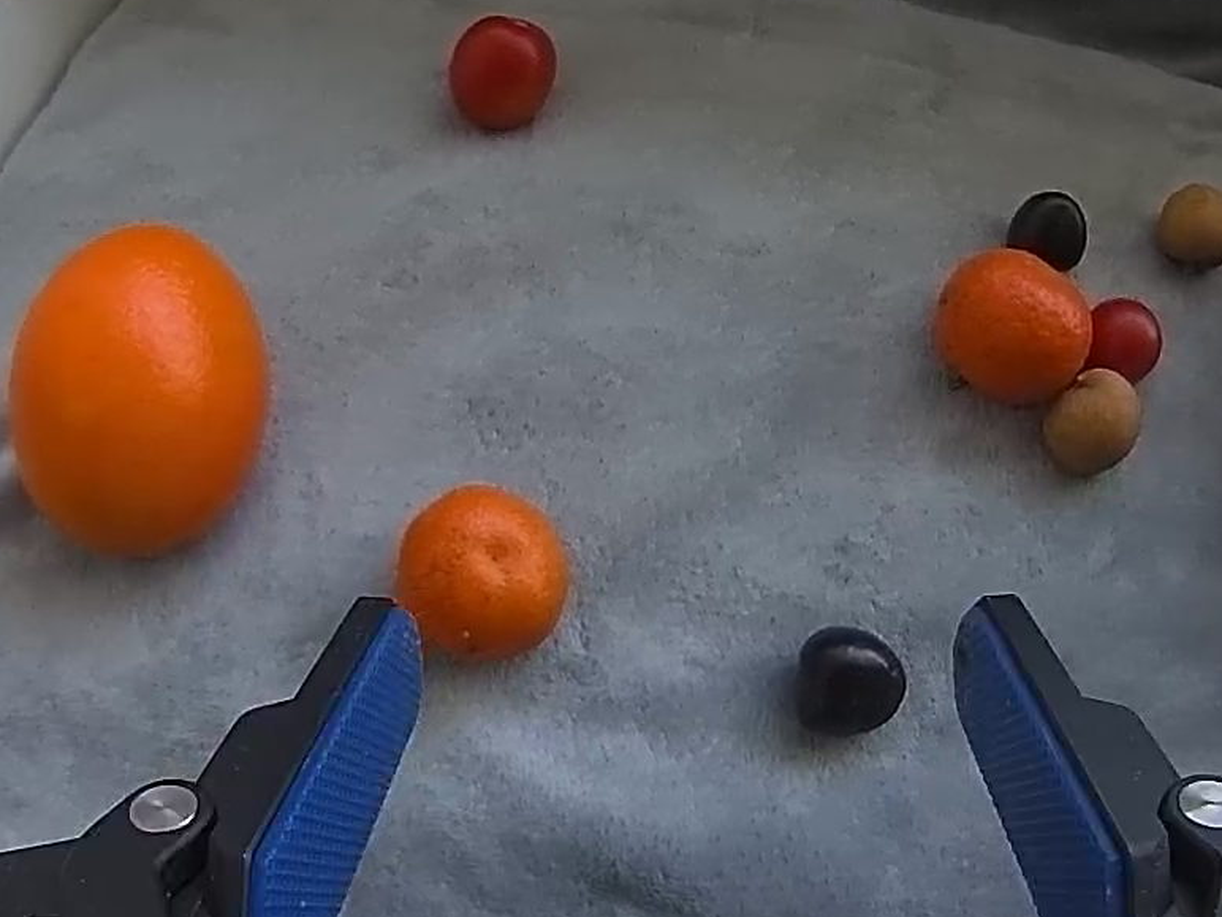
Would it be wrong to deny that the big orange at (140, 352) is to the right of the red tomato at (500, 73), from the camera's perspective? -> no
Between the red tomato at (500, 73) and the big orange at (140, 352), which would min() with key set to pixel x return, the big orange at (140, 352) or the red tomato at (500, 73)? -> the big orange
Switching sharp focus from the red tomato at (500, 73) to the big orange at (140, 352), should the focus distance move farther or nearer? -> nearer
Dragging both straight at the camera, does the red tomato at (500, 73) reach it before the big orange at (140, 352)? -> no
